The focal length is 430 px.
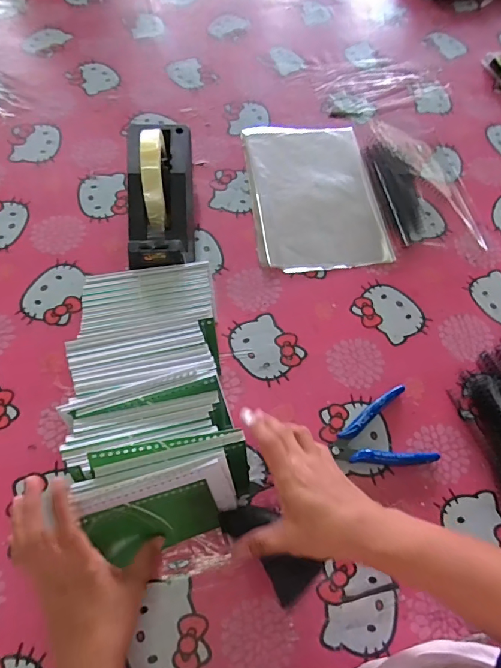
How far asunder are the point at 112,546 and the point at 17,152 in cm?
54.6

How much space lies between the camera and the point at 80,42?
0.74 meters

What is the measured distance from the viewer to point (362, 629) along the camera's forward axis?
39.2 centimetres

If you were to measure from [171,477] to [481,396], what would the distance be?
1.159 ft

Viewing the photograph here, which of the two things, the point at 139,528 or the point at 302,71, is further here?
the point at 302,71

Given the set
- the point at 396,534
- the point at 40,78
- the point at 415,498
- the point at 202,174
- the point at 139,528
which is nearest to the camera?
the point at 396,534

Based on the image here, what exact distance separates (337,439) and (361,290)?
0.20 metres

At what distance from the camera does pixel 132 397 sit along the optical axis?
39.4cm

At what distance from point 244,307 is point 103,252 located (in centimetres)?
19.6

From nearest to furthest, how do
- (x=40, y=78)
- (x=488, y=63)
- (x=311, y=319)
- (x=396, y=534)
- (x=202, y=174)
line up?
1. (x=396, y=534)
2. (x=311, y=319)
3. (x=202, y=174)
4. (x=40, y=78)
5. (x=488, y=63)

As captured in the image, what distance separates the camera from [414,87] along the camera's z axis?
73.6cm

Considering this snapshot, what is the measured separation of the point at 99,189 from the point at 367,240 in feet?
1.22

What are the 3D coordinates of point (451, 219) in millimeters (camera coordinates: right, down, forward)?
(282, -160, 603)

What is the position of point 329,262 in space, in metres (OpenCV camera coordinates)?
(0.103, -0.092, 0.558)

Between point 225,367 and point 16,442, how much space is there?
23.0 cm

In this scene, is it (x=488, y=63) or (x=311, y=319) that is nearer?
(x=311, y=319)

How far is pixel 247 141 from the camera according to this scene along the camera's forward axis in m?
0.66

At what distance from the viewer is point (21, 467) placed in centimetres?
43.2

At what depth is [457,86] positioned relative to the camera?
0.75m

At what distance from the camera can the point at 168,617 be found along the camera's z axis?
389 mm

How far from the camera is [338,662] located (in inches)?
14.97

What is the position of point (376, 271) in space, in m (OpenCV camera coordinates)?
(0.165, -0.081, 0.562)

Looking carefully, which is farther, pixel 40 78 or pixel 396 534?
pixel 40 78
